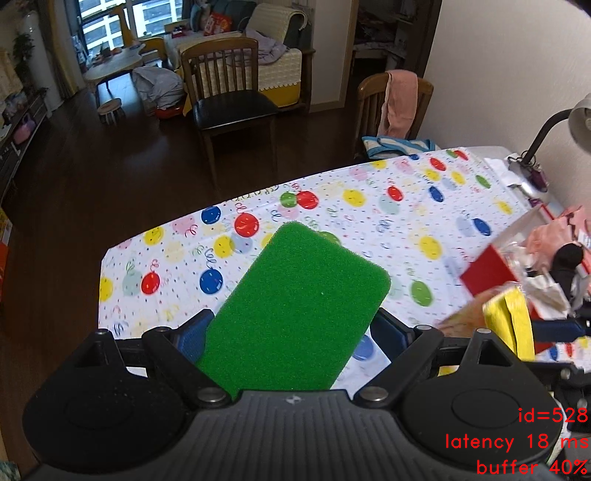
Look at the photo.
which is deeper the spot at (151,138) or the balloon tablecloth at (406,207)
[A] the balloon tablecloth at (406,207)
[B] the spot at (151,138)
[B]
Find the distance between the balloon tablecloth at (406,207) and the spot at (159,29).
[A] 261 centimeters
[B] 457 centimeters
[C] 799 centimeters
[B]
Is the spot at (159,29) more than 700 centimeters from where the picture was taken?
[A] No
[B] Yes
[A]
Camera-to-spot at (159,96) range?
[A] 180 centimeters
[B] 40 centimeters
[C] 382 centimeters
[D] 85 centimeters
[A]
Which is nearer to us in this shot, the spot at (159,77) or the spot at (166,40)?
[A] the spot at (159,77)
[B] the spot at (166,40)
[A]
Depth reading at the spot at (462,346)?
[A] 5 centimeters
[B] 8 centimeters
[B]
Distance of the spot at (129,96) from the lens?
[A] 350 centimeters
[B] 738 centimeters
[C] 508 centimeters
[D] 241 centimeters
[D]
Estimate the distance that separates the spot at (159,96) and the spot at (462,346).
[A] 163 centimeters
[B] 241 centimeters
[B]
